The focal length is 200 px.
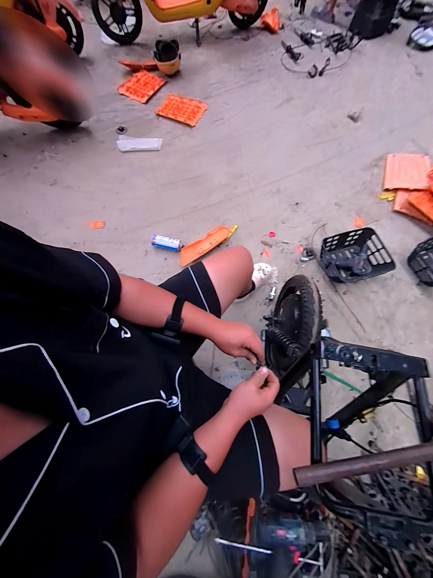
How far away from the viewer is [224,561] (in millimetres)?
656

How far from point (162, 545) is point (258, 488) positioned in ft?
0.613

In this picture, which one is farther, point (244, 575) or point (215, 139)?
point (215, 139)

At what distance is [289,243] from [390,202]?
82.5 cm

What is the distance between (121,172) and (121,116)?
0.616 m

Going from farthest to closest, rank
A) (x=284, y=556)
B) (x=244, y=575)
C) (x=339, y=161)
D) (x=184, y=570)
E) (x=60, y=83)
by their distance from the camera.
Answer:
1. (x=339, y=161)
2. (x=60, y=83)
3. (x=184, y=570)
4. (x=244, y=575)
5. (x=284, y=556)

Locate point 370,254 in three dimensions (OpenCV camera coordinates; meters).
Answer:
(0.914, -0.204, 1.197)

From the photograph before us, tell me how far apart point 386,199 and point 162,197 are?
5.116 feet

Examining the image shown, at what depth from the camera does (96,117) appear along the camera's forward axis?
61.31 inches

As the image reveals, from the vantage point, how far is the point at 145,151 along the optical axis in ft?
4.807

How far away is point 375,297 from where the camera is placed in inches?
45.32

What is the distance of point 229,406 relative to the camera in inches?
15.44

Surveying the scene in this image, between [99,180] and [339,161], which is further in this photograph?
[339,161]

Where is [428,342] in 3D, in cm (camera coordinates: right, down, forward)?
(111.9, 28.1, 106.0)

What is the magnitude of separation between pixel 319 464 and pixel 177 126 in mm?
2066

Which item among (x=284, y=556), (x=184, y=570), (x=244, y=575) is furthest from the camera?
(x=184, y=570)

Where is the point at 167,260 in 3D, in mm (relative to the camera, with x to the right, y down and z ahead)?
(-288, -171, 1190)

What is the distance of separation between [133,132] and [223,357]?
1.758 meters

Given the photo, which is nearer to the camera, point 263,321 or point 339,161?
point 263,321

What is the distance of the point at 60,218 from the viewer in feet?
4.289

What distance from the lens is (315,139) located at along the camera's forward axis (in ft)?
5.347

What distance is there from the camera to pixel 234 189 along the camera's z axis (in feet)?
4.588

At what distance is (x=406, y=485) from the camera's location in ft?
2.748
